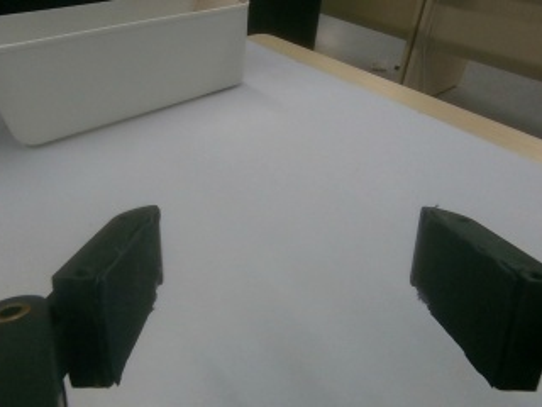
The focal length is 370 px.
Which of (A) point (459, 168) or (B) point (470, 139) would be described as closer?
(A) point (459, 168)

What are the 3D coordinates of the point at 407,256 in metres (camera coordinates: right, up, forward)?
(0.093, -0.037, 0.257)

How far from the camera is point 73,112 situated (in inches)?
13.31

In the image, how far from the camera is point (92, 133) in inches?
14.24

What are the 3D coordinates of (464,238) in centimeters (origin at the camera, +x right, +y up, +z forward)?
(4.2, -0.8, 8.3)

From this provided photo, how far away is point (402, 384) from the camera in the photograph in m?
0.191

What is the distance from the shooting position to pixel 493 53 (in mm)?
1510

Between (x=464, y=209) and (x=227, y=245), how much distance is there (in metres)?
0.189

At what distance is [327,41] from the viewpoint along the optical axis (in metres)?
2.671

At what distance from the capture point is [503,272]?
0.071 meters

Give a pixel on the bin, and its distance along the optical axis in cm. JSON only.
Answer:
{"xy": [107, 72], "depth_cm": 33.9}

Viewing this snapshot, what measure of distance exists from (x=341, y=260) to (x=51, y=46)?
29.1 cm

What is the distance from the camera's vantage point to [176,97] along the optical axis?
1.318ft

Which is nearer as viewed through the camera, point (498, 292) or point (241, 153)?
point (498, 292)

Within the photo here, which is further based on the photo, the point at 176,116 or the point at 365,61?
the point at 365,61

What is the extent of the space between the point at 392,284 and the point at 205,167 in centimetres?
18.2

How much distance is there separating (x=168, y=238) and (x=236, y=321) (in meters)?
0.083

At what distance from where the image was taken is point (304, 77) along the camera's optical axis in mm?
485
